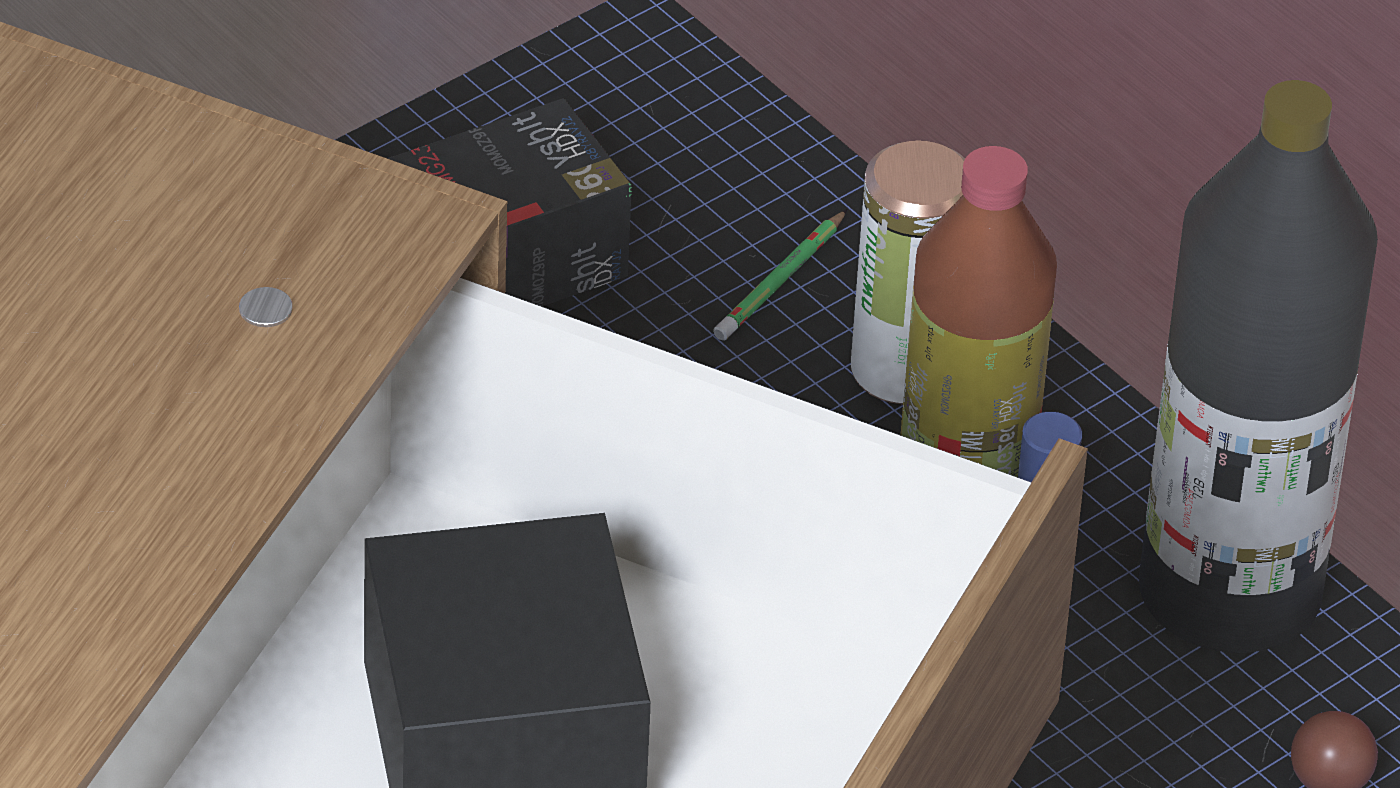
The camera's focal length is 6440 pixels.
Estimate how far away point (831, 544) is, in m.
2.555
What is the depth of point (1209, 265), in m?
2.883
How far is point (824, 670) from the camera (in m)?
2.577
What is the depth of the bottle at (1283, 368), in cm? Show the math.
True size ≈ 8.7 cm
Edge pixels: (1167, 352), (1356, 379)
Size in the image = √((1356 - 1167)² + (379 - 352)²) = 191 px
Depth = focal length · true size / size in the image = 6440 · 8.7 / 191 = 293.3 cm
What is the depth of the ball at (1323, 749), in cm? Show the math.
True size ≈ 3.9 cm
Edge pixels: (1291, 749), (1376, 749)
Size in the image = 1376 - 1291 = 85 px
Depth = focal length · true size / size in the image = 6440 · 3.9 / 85 = 295.5 cm
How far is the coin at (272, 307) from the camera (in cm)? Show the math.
True size ≈ 2.0 cm
Edge pixels: (239, 307), (292, 307)
Size in the image = 292 - 239 = 53 px
Depth = focal length · true size / size in the image = 6440 · 2.0 / 53 = 243.0 cm
